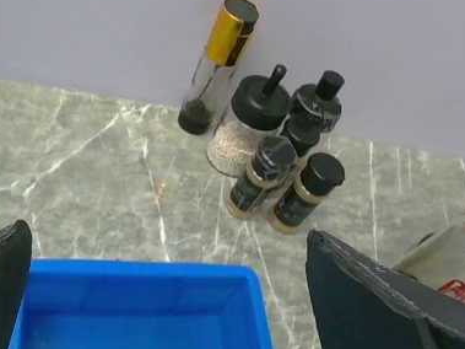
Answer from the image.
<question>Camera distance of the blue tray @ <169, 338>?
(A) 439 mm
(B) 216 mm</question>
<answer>A</answer>
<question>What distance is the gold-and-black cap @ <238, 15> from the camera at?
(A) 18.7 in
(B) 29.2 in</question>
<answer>A</answer>
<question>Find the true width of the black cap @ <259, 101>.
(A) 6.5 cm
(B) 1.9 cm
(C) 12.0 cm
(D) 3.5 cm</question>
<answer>A</answer>
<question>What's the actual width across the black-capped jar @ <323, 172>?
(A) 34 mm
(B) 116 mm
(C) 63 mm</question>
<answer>A</answer>
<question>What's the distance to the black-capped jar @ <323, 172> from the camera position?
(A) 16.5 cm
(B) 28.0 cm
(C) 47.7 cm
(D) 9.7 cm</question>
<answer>C</answer>
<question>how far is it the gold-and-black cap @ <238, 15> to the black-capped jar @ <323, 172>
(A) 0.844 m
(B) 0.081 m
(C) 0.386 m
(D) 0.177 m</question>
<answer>D</answer>
